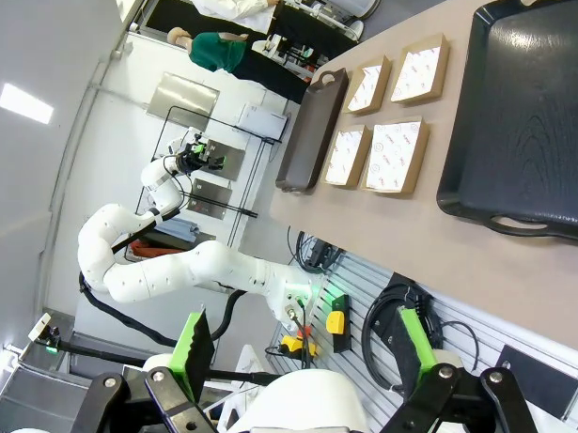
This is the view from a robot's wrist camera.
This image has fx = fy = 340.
**Depth check: which is nearer the camera, the spot at (207, 202) or the spot at (491, 147)? Answer in a sentence.**
The closer one is the spot at (491, 147).

**Of the spot at (167, 3) and the spot at (65, 49), which one is farther from the camera? Answer in a sentence.**
The spot at (167, 3), it's more distant.

**How far are the spot at (207, 202) and the spot at (27, 82) from each other? Tell me briefly.**
Close to 274 centimeters.

**Which of the spot at (57, 425) and the spot at (62, 382) is the camera farther from? Answer in a sentence.**
The spot at (62, 382) lies farther out.

**Depth reading at the spot at (27, 82)? Tell me briefly.**
Roughly 193 centimeters from the viewpoint.

**how far is it the spot at (57, 425) to the spot at (491, 147)
Answer in a sentence.**
The distance is about 407 centimeters.

**How far does the spot at (167, 3) sit from the spot at (62, 382)? Tell me briefly.**
Around 495 centimeters, point to point.

